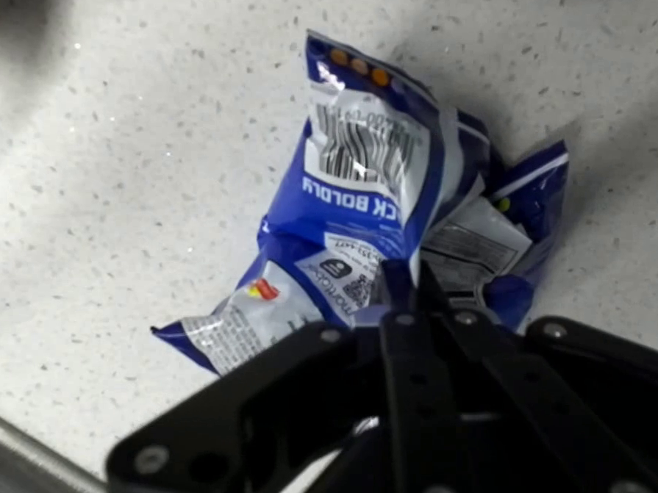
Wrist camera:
**From the camera's point of view, which is nearer: point [24, 51] or point [399, 298]? Answer in a sentence.**
Of the two, point [24, 51] and point [399, 298], the one nearest the camera is point [399, 298].

**From the camera's point of view, which is nearer: point [287, 69] or point [632, 281]? Answer in a sentence.**
Of the two, point [287, 69] and point [632, 281], the one nearest the camera is point [287, 69].

**From the camera's point of view, which is nearer: point [600, 89] or point [35, 347]? Answer in a sentence.**
Of the two, point [600, 89] and point [35, 347], the one nearest the camera is point [600, 89].

